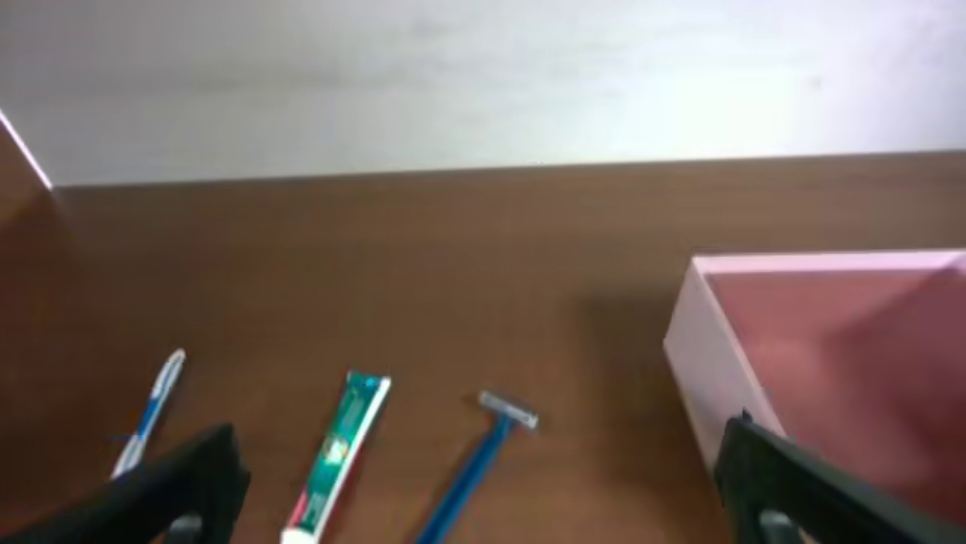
Suppose someone mistakenly exchanged the positions of the toothpaste tube at (367, 387) and the toothbrush at (169, 370). Would the toothpaste tube at (367, 387) end up on the right or left of the toothbrush at (169, 370) from this camera's view?
a: right
b: left

b: left

Measuring horizontal pixel position from the image's left edge, is the toothbrush at (169, 370) farther from that edge than the toothpaste tube at (367, 387)?
a: yes
b: no

b: no

